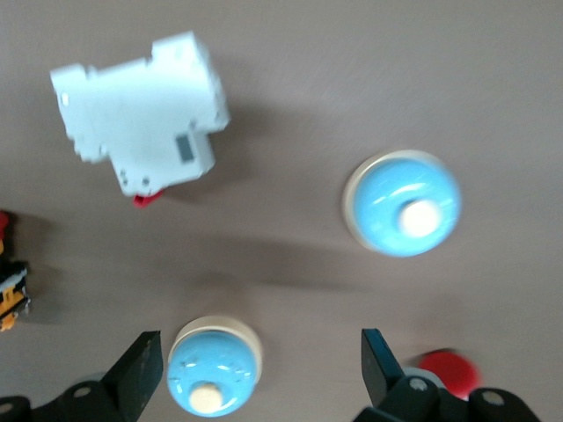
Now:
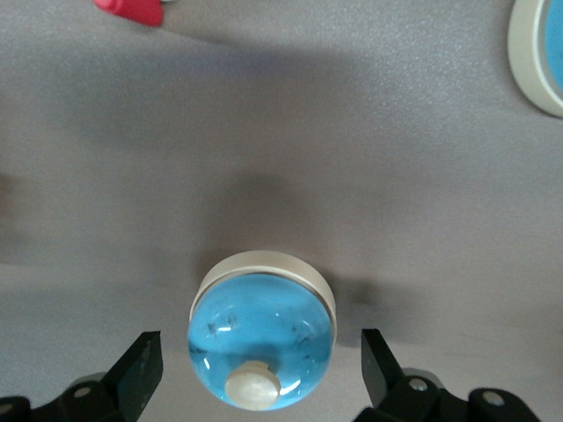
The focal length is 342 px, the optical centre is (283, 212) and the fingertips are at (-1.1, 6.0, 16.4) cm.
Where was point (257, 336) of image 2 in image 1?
[209, 369]
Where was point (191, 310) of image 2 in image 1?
[171, 351]
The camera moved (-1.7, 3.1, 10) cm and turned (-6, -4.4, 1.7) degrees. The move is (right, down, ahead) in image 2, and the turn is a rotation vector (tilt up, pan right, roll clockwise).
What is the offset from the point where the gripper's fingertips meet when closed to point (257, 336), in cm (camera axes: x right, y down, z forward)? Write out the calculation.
In image 1: (209, 369)
Lens distortion: small
Corrected for the turn = (209, 369) rotated by (6, 4.4, -1.7) degrees = (242, 327)
Disparity in x = 242 − 257 = -15 px
Pixels from centre = 242 − 283 = -41 px
Depth = (focal length × move right − pixels from centre × move ahead) / disparity = (342 × (-1.7) − (-41) × 10) / (-15) = (-581.4 − (-410)) / (-15) = -171.4 / (-15) = 11.4 cm
Right of the camera = (x − centre x) × depth / focal length = (257 − 283) × 11.4 / 342 = -0.9 cm
Down from the camera = (y − centre y) × depth / focal length = (336 − 212) × 11.4 / 342 = 4.1 cm
Offset = (right, down, depth) − fingertips = (-0.9, 4.1, 11.4) − (-1.1, 6.0, 16.4) = (0.2, -1.9, -5.0) cm
If I closed now, would that point be between the fingertips? no
